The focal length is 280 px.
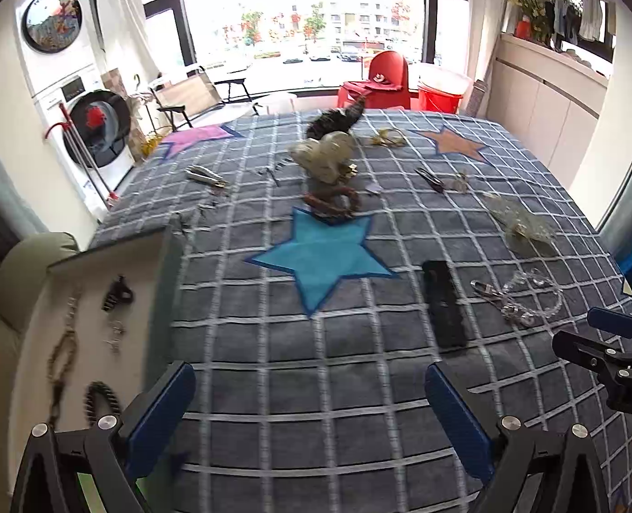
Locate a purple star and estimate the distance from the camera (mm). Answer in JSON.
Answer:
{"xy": [198, 137], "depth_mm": 490}

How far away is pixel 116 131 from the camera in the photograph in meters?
1.300

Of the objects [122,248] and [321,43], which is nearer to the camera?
[122,248]

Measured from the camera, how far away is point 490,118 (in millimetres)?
1648

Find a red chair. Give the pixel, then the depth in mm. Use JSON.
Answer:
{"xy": [386, 79], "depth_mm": 1517}

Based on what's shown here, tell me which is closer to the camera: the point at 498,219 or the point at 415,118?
the point at 498,219

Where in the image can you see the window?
(306, 14)

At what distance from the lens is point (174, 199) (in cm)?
34.1

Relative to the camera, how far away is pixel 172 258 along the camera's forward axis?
0.238 metres

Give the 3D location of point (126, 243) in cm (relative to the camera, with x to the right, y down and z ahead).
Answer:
(-20.0, -1.8, 24.8)

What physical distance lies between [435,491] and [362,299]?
15.8cm

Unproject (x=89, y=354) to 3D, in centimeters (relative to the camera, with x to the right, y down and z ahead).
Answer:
(-21.6, 8.7, 19.0)

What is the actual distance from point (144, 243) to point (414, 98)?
6.466 ft

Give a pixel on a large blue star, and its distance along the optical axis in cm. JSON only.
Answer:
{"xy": [319, 258], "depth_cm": 25.4}

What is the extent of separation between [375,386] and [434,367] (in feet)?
0.296

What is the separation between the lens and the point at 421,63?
1516mm

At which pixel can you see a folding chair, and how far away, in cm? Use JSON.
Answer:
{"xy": [198, 94], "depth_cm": 138.6}

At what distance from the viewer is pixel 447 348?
0.618 feet

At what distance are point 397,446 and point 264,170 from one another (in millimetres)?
346

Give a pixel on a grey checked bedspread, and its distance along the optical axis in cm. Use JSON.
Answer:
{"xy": [352, 381], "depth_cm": 17.9}

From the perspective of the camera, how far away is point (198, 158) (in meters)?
0.420

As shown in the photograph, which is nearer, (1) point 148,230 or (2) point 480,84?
(1) point 148,230

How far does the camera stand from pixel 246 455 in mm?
145
